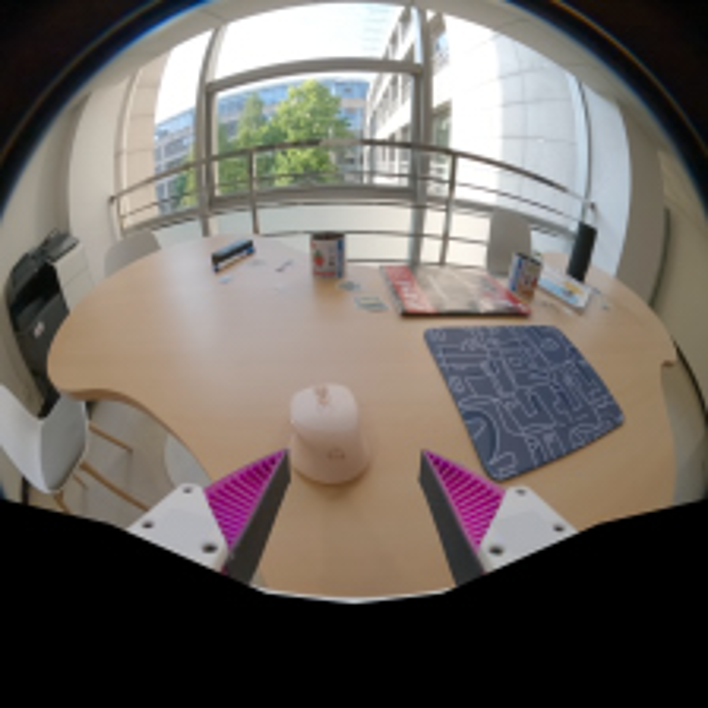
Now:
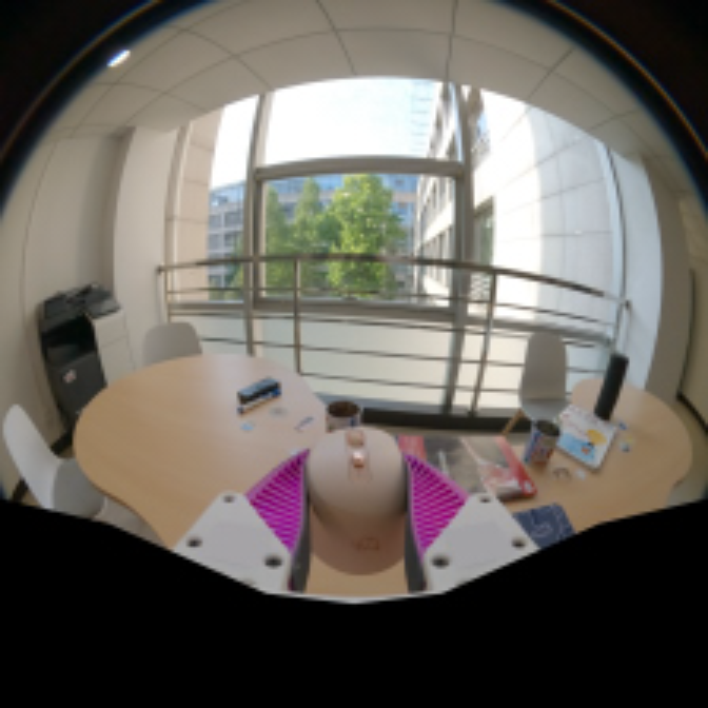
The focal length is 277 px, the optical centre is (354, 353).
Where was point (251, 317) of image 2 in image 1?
[206, 217]
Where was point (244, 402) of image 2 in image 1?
[220, 262]
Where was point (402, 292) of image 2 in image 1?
[361, 172]
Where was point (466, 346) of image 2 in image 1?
[428, 221]
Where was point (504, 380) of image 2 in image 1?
[468, 257]
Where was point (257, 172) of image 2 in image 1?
[209, 85]
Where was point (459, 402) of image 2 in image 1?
hidden
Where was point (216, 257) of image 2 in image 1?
[167, 169]
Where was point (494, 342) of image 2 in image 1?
[456, 219]
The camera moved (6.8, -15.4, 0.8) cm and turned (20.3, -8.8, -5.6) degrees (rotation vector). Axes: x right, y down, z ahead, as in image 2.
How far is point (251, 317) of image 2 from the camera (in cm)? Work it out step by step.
Match in image 1: (206, 217)
Lens distortion: too large to triangulate
Estimated depth ≈ 205.9 cm
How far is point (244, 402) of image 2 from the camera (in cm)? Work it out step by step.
Match in image 1: (220, 262)
Lens distortion: too large to triangulate
Estimated depth ≈ 69.8 cm
